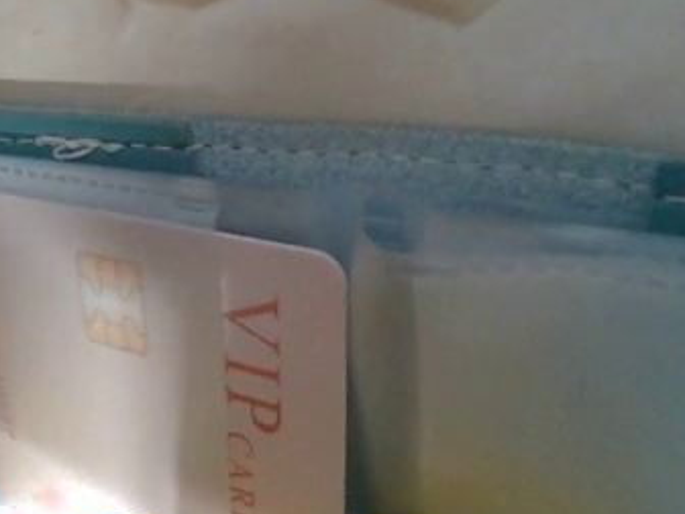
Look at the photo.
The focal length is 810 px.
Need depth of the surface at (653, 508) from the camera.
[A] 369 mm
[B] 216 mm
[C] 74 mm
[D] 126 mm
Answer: [C]
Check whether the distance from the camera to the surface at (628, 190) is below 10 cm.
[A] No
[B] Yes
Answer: [B]
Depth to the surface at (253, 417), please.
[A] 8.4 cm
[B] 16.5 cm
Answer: [A]
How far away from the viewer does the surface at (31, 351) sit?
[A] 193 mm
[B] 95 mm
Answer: [B]
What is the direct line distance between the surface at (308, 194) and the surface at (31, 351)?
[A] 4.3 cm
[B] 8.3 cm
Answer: [A]
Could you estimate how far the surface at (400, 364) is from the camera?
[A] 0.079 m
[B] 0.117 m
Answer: [A]
